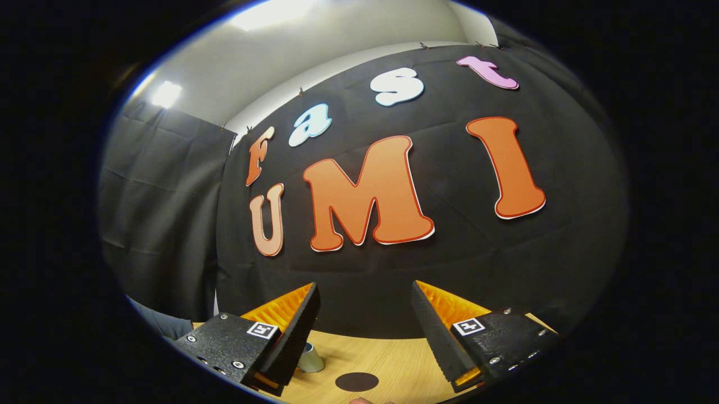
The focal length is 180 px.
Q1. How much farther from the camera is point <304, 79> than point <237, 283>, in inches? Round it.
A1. 28 inches

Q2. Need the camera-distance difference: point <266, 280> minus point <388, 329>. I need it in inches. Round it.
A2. 10 inches

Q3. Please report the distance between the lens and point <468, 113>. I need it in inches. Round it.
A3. 14 inches

